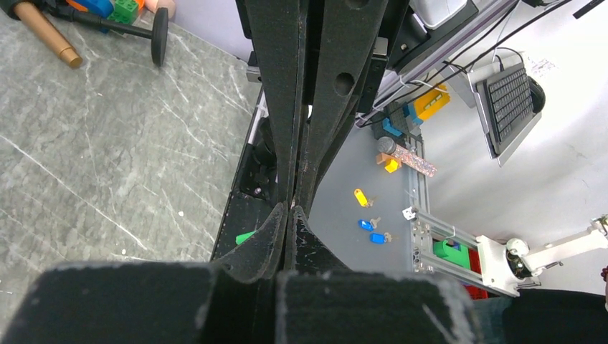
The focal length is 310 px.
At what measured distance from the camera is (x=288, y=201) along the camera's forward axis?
147 mm

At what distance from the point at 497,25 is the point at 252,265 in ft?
2.487

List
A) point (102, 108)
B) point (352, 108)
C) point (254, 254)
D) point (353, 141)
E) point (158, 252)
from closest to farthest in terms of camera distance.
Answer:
point (254, 254) → point (352, 108) → point (158, 252) → point (102, 108) → point (353, 141)

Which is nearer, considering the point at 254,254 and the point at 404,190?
the point at 254,254

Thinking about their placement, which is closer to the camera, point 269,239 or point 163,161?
point 269,239

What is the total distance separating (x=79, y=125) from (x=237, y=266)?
58.2 centimetres

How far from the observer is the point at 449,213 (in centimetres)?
172.0

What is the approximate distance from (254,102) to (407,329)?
2.452 feet

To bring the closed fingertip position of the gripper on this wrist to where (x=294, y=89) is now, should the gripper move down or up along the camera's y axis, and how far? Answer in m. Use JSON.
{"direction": "up", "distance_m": 0.053}

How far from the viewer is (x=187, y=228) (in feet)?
1.785

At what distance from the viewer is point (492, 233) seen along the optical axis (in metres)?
1.860

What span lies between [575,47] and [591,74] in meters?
0.135

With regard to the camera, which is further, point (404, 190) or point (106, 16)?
point (404, 190)

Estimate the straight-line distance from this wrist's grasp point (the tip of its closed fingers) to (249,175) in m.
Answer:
0.504

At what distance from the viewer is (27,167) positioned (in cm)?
45.8

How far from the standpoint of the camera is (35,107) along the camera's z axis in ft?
1.623

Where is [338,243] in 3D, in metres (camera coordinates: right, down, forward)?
(0.081, 0.157, 0.702)

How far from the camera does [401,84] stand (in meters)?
0.778

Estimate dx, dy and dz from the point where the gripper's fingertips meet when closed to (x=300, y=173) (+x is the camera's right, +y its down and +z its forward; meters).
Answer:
(0.005, -0.018, -0.002)

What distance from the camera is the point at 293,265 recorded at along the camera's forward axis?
0.254ft

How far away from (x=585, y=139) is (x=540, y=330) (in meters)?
0.737

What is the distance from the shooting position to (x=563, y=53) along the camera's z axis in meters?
0.852

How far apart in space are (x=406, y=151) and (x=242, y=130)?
492 mm

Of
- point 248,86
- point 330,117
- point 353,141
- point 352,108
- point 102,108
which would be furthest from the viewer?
point 353,141

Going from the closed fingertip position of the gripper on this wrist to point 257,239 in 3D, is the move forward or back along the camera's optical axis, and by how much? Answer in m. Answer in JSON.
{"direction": "back", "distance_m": 0.051}

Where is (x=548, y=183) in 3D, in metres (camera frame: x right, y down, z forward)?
(1.113, 0.041, 1.386)

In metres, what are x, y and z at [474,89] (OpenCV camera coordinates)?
(0.321, -0.159, 0.576)
